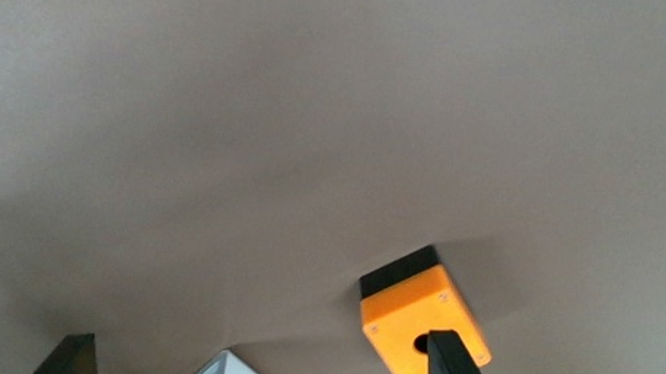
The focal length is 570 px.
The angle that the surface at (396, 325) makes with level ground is 2 deg.
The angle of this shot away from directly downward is 26 deg.
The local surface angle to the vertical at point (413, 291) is 2 deg.
